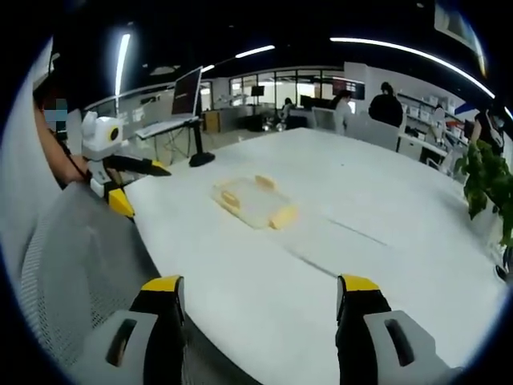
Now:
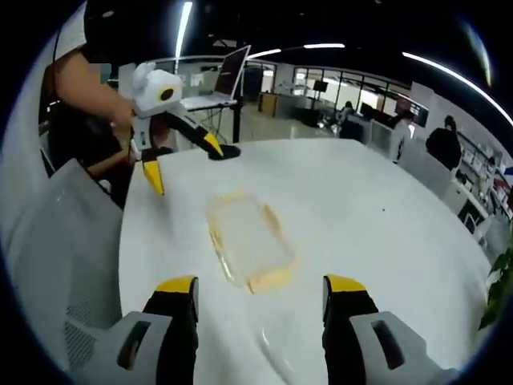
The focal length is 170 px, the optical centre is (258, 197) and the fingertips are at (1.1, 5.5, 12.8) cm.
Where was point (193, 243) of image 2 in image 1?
[211, 218]
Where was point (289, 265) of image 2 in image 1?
[292, 204]
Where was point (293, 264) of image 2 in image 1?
[294, 203]
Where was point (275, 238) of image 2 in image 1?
[272, 194]
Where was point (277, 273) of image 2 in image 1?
[285, 210]
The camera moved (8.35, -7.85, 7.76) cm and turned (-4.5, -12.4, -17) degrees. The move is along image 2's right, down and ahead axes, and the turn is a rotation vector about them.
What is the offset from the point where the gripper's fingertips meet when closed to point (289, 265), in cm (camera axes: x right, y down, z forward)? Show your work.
Match in image 1: (292, 204)
Lens distortion: small
Without the rotation = (292, 204) rotated by (4.5, 12.4, 17) degrees = (330, 207)
Shift in y = 207 - 265 = -58 px
Pixels from centre = 207 - 197 = 10 px
Depth = (focal length * move down - pixels from centre * move ahead) / shift = (170 * (-7.85) - 10 * 7.76) / (-58) = (-1334.5 - 77.6) / (-58) = -1412.1 / (-58) = 24.3 cm
Right of the camera ≈ 4.8 cm
Down from the camera ≈ 10.4 cm
Offset = (right, down, depth) - fingertips = (4.8, 10.4, 24.3) - (1.1, 5.5, 12.8) = (3.7, 4.9, 11.5) cm
Would closing now pinch that exact spot? no
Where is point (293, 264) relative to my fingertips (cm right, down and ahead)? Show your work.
Match in image 1: (294, 203)
Lens distortion: small
Without the rotation = (294, 203) rotated by (4.5, 12.4, 17) degrees = (333, 206)
Shift in y = 206 - 264 = -58 px
Pixels from centre = 206 - 197 = 9 px
Depth = (focal length * move down - pixels from centre * move ahead) / shift = (170 * (-7.85) - 9 * 7.76) / (-58) = (-1334.5 - 69.84) / (-58) = -1404.34 / (-58) = 24.2 cm
Right of the camera ≈ 5.4 cm
Down from the camera ≈ 10.1 cm
Offset = (right, down, depth) - fingertips = (5.4, 10.1, 24.2) - (1.1, 5.5, 12.8) = (4.3, 4.6, 11.4) cm
Would closing now pinch that exact spot? no
